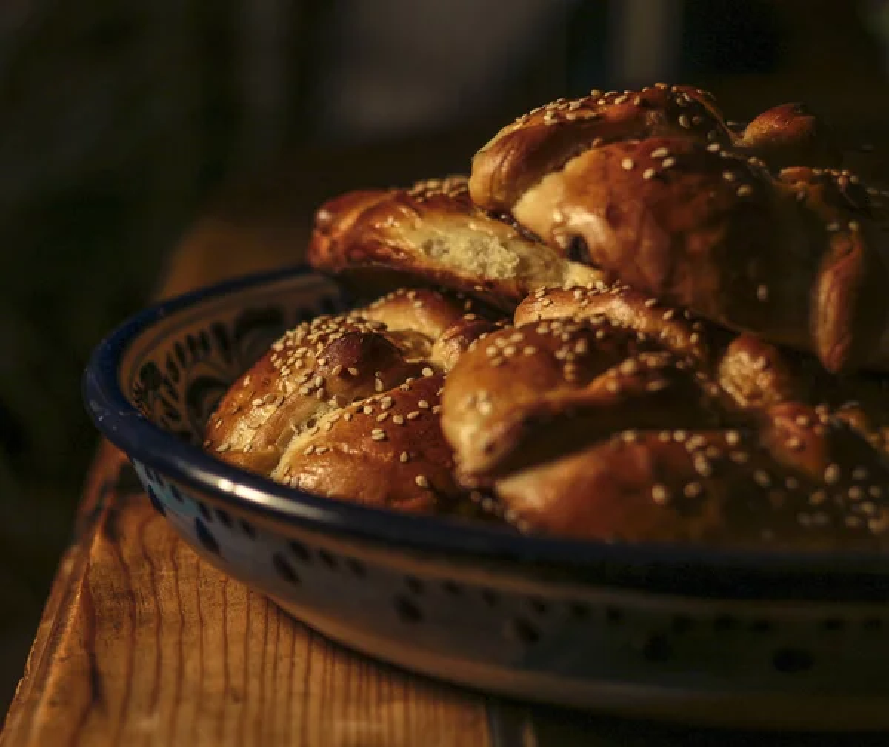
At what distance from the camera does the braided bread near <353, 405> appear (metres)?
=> 0.517m.
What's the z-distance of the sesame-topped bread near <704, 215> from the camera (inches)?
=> Estimated at 18.5in.
